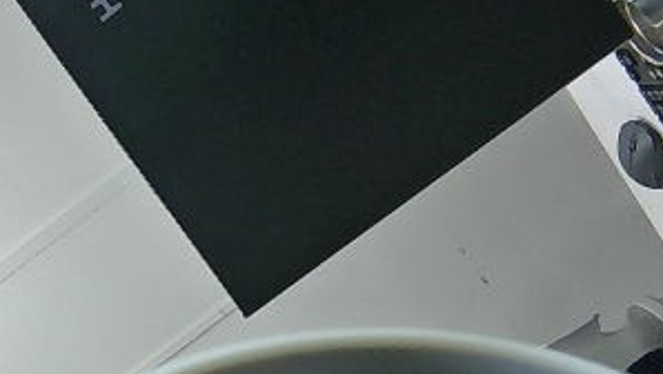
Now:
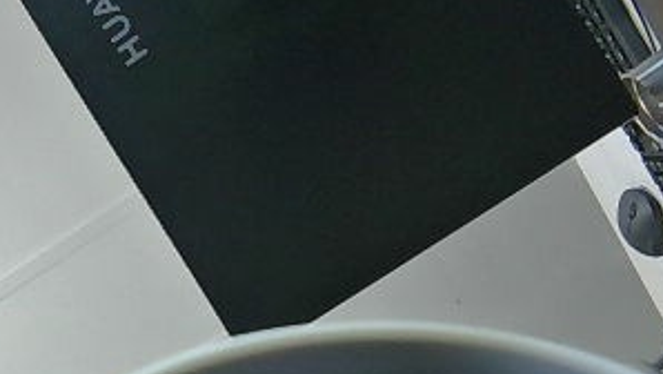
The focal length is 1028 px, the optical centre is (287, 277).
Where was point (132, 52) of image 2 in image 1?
[106, 7]
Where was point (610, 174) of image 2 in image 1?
[607, 107]
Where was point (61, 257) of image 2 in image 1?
[60, 232]
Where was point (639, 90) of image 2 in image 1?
[632, 12]
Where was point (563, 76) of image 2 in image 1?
[554, 2]
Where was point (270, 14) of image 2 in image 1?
out of view
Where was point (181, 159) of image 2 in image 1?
[166, 115]
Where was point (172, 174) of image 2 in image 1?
[158, 132]
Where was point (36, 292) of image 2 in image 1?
[38, 270]
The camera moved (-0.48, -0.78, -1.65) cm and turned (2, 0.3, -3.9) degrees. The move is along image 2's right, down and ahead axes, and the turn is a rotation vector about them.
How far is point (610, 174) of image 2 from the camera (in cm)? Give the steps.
Match in image 1: (607, 107)
Lens distortion: small
Without the rotation = (607, 107) rotated by (-2, -0.3, 3.9) degrees = (609, 166)
Parallax in y = 166 − 174 = -8 px, too small to triangulate
Estimated depth ≈ 128.7 cm
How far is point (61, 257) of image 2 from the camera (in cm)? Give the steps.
Match in image 1: (60, 232)
Lens distortion: small
Without the rotation = (60, 232) rotated by (-2, -0.3, 3.9) degrees = (57, 252)
Parallax in y = 252 − 257 = -5 px, too small to triangulate
Estimated depth ≈ 261.3 cm
